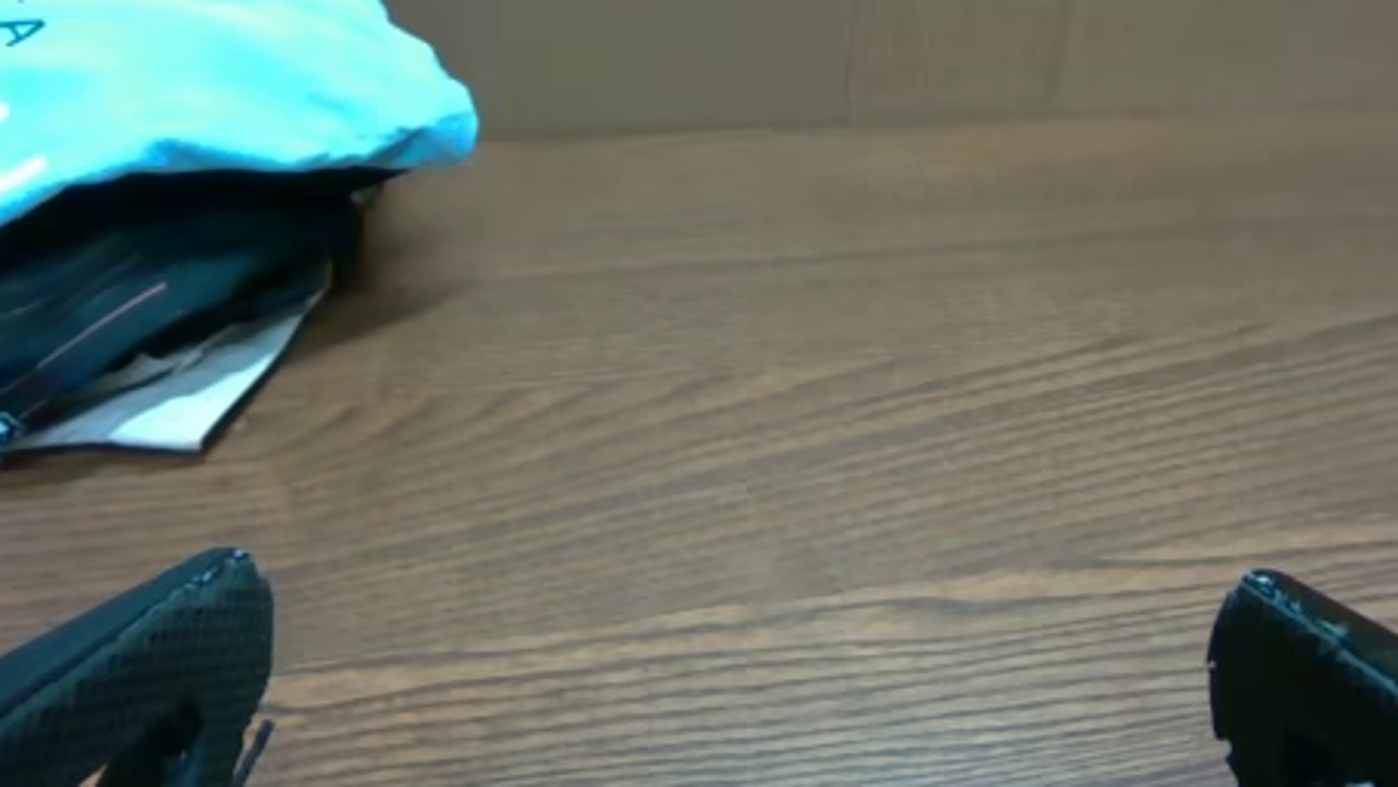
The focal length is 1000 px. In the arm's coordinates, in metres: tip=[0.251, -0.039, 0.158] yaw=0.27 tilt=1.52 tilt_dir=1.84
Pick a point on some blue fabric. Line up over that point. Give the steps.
Blue fabric: pixel (26, 50)
Where the gripper would land: below the image
Offset right in the image ≈ -0.232 m
Offset up in the image ≈ 0.245 m
Image right, in the arm's axes = (cos(yaw), sin(yaw)) = (cos(0.27), sin(0.27)) = (0.964, 0.267)
Image up, in the arm's axes = (-sin(yaw), cos(yaw)) = (-0.267, 0.964)
Move = offset right × image right + offset up × image up = -0.232 × (0.964, 0.267) + 0.245 × (-0.267, 0.964) = (-0.289, 0.174) m
Goal = tip + move = (0.251, -0.039) + (-0.289, 0.174) = (-0.038, 0.135) m
Distance to move = √((-0.289)² + 0.174²) = 0.337 m
Lined up to begin with (within 0.02 m)? 0.337 ≥ 0.02, so no
